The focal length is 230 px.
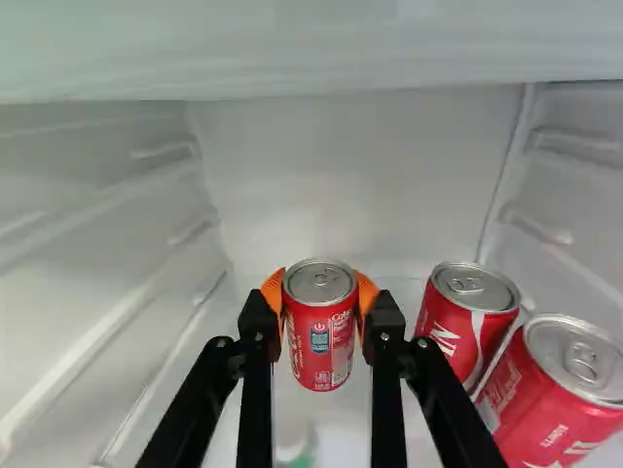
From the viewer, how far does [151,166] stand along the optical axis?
213 millimetres

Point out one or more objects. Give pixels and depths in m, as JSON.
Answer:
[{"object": "upright red drink can", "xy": [321, 336], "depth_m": 0.137}]

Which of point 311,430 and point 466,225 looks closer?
point 311,430

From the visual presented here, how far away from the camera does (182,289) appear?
255 mm

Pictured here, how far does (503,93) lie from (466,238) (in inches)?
6.72

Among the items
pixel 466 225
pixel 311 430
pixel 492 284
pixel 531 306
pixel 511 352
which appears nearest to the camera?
pixel 511 352

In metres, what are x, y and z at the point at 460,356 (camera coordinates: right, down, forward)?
(0.096, 0.076, 0.160)

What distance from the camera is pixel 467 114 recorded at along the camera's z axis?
9.91 inches

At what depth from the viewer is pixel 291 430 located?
0.206 metres

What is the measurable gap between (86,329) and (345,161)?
0.279 m

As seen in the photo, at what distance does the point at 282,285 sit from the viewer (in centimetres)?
14.4

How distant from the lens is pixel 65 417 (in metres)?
0.139

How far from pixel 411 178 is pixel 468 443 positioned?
0.863 ft

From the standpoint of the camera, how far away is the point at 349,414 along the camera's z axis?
22.6cm

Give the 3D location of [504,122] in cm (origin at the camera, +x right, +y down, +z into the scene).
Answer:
(20.1, -13.5, 25.2)

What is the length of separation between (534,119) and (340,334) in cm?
30.3

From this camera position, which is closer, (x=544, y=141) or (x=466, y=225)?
(x=544, y=141)

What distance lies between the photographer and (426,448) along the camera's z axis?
18.6cm
